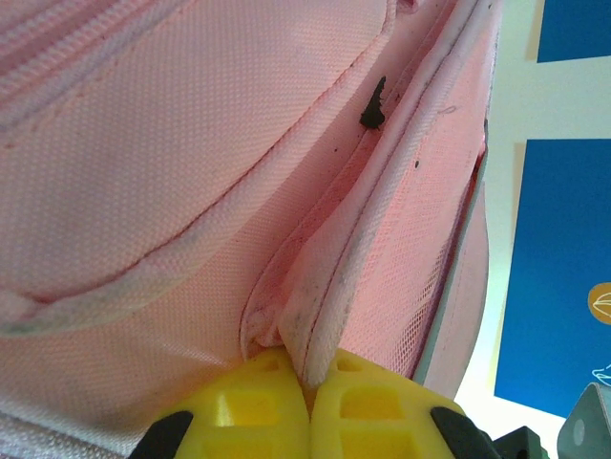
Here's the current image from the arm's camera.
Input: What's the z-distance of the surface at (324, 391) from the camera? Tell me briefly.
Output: In camera coordinates, the surface at (324, 391) has a depth of 6.9 cm.
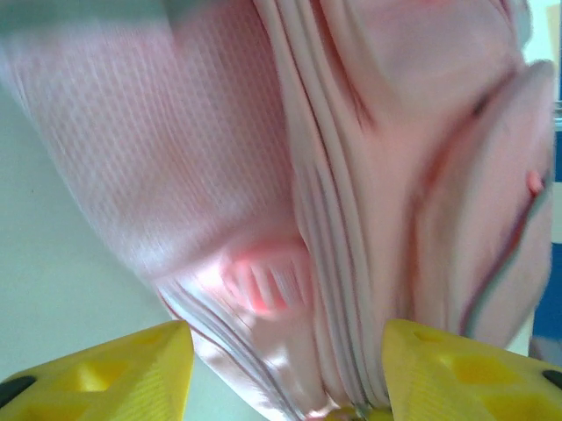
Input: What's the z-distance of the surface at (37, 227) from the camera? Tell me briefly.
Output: In camera coordinates, the surface at (37, 227) has a depth of 12.7 cm.
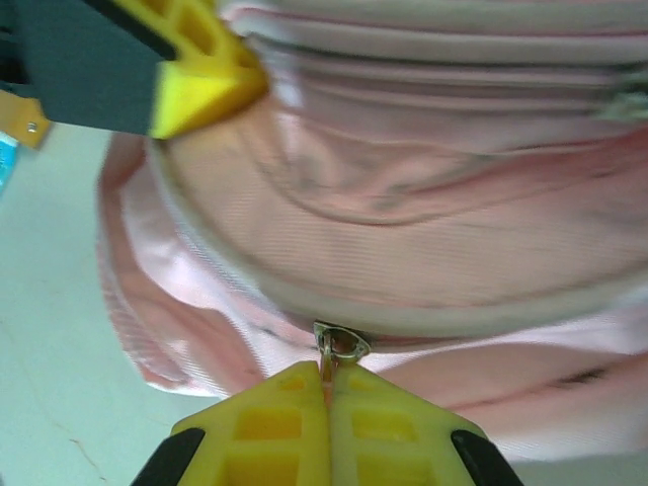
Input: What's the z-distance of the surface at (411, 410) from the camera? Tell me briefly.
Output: In camera coordinates, the surface at (411, 410) has a depth of 7.0 cm.
